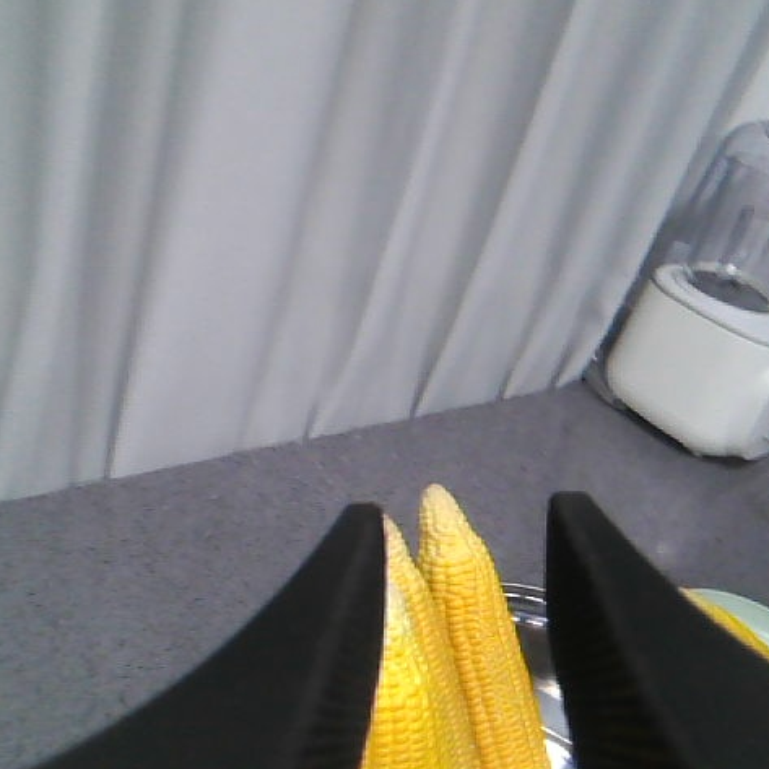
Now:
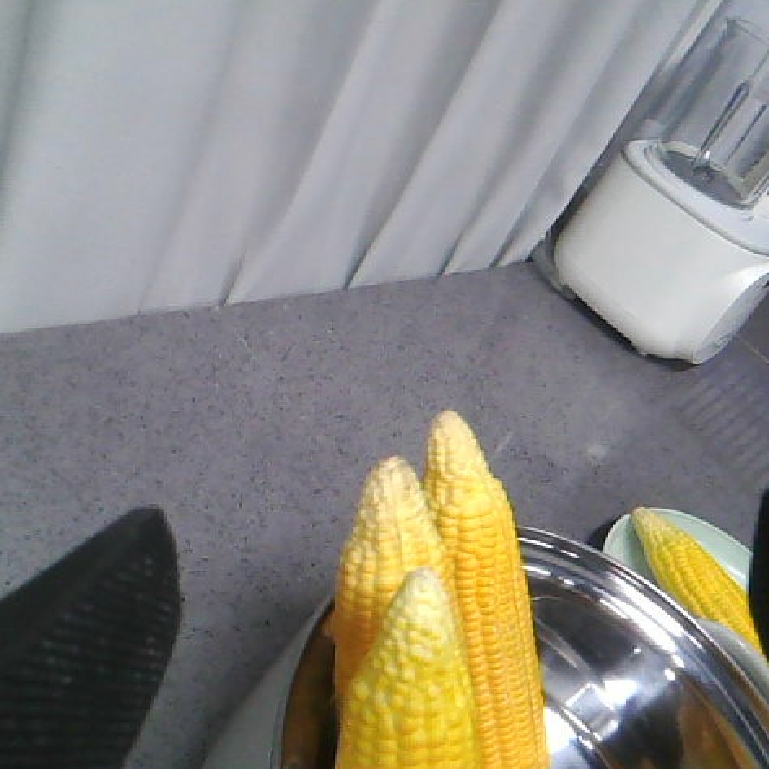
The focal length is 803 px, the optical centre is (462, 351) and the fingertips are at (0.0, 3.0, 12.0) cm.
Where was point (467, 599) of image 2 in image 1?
[457, 632]
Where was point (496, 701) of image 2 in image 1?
[491, 720]
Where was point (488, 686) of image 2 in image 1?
[483, 708]
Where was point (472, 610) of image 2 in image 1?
[462, 642]
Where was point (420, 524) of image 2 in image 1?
[399, 562]
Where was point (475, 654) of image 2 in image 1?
[468, 679]
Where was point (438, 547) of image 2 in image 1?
[416, 580]
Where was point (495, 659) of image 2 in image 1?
[485, 683]
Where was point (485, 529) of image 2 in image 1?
[466, 574]
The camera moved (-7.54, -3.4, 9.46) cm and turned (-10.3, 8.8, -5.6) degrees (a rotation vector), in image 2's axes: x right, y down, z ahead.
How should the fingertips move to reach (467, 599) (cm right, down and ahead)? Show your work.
Match in image 1: (457, 632)
Lens distortion: small
Without the rotation = (457, 632) rotated by (10.3, -8.8, 5.6) degrees = (316, 473)
Shift in x = 316 - 467 = -151 px
Pixels from centre = 316 - 462 = -146 px
Depth = (focal length * move right - pixels from centre * move ahead) / shift = (803 * (-7.54) - (-146) * 9.46) / (-151) = (-6054.62 - (-1381.16)) / (-151) = -4673.46 / (-151) = 31.0 cm
Right of the camera = (x - centre x) * depth / focal length = (467 - 462) * 31.0 / 803 = 0.2 cm
Down from the camera = (y - centre y) * depth / focal length = (599 - 351) * 31.0 / 803 = 9.6 cm
Offset = (right, down, depth) - fingertips = (0.2, 9.6, 31.0) - (0.0, 3.0, 12.0) = (0.2, 6.6, 19.0) cm
Between the fingers? no
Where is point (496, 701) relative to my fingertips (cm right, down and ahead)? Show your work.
Match in image 1: (491, 720)
Lens distortion: small
Without the rotation = (491, 720) rotated by (10.3, -8.8, 5.6) degrees = (342, 554)
Shift in x = 342 - 496 = -154 px
Pixels from centre = 342 - 462 = -120 px
Depth = (focal length * move right - pixels from centre * move ahead) / shift = (803 * (-7.54) - (-120) * 9.46) / (-154) = (-6054.62 - (-1135.2)) / (-154) = -4919.42 / (-154) = 31.9 cm
Right of the camera = (x - centre x) * depth / focal length = (496 - 462) * 31.9 / 803 = 1.4 cm
Down from the camera = (y - centre y) * depth / focal length = (701 - 351) * 31.9 / 803 = 13.9 cm
Offset = (right, down, depth) - fingertips = (1.4, 13.9, 31.9) - (0.0, 3.0, 12.0) = (1.4, 10.9, 19.9) cm
Between the fingers? no
